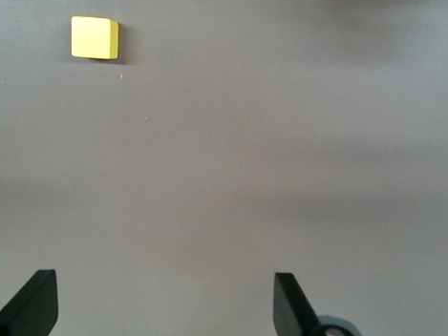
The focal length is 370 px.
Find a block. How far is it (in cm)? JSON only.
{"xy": [94, 33], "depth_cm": 45.8}
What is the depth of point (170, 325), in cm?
62.4
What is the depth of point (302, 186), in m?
0.560
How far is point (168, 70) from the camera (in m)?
0.522
